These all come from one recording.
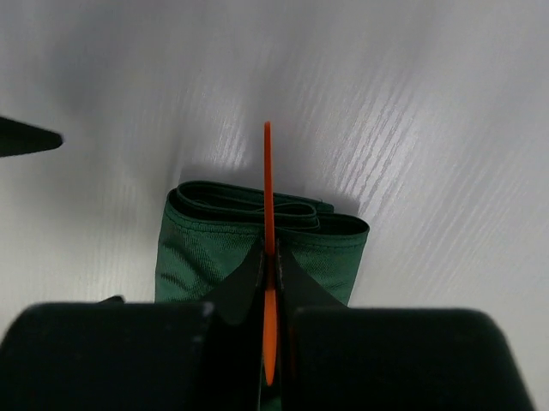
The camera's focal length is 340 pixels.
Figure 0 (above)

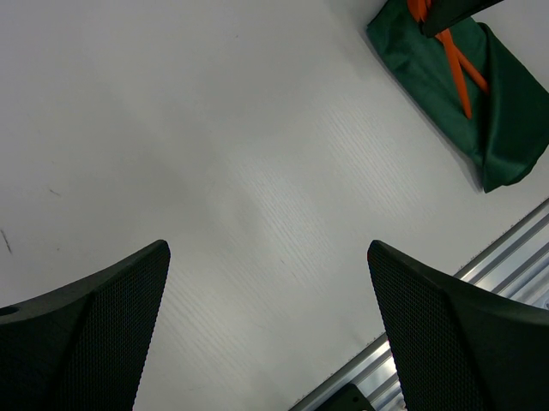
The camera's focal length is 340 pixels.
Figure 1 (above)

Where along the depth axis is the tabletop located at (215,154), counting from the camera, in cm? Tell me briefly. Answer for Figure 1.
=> That's 34.4 cm.
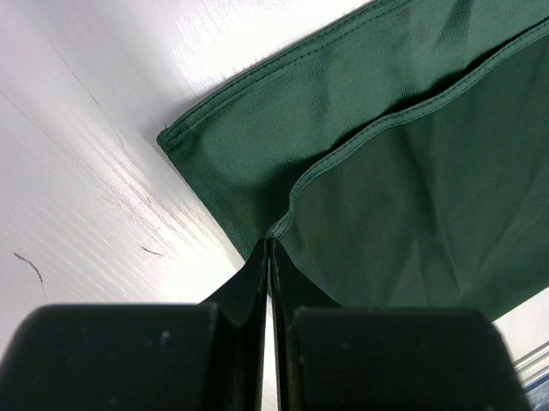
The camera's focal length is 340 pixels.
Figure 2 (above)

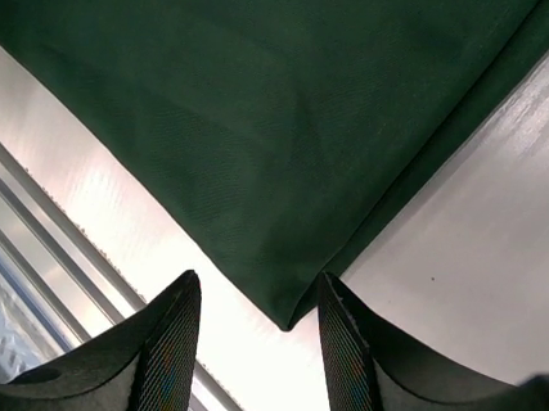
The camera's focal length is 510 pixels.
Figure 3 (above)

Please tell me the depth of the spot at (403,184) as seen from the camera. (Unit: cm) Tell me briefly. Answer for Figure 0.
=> Roughly 15.9 cm from the viewpoint.
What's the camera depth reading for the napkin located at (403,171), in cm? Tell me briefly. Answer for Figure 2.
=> 19.2 cm.
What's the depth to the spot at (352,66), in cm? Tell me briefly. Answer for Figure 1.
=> Approximately 35.9 cm.
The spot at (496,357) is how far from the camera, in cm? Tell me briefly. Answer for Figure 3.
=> Maybe 15.7 cm.
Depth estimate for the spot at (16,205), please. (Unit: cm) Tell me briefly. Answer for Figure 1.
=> The camera is 31.9 cm from the spot at (16,205).
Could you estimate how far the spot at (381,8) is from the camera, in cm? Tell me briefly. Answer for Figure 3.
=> Roughly 15.5 cm from the viewpoint.
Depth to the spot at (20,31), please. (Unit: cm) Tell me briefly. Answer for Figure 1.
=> Estimated at 30.9 cm.
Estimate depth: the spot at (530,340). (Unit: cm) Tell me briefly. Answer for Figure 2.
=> The camera is 33.5 cm from the spot at (530,340).
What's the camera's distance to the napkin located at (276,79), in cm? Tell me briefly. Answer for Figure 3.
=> It's about 17.8 cm away.
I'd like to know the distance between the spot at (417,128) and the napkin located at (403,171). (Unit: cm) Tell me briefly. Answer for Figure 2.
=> Close to 2.5 cm.
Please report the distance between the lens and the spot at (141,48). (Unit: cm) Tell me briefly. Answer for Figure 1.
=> The spot at (141,48) sits about 32.6 cm away.
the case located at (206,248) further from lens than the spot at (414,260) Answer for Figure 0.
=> no
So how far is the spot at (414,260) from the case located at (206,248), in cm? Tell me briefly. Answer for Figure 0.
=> I'd say 10.8 cm.
